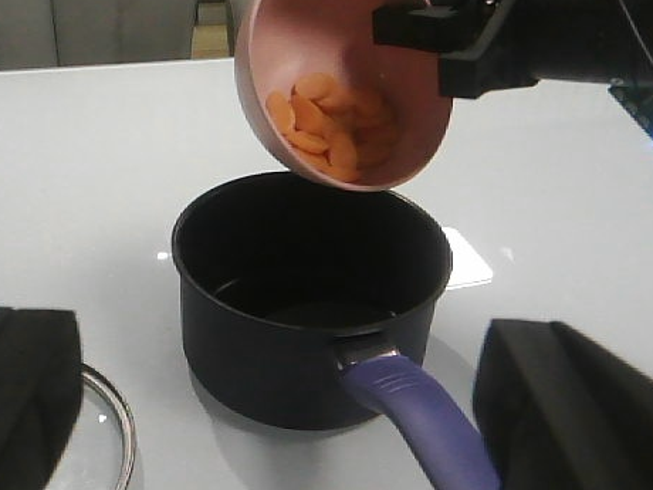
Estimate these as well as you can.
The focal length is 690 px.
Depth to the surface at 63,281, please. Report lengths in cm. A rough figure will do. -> 50
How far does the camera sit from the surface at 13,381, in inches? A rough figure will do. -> 3
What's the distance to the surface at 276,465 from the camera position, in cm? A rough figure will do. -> 39
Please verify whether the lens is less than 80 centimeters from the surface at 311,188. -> yes
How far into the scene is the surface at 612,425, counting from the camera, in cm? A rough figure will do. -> 9
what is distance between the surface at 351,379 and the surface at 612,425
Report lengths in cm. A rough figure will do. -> 27
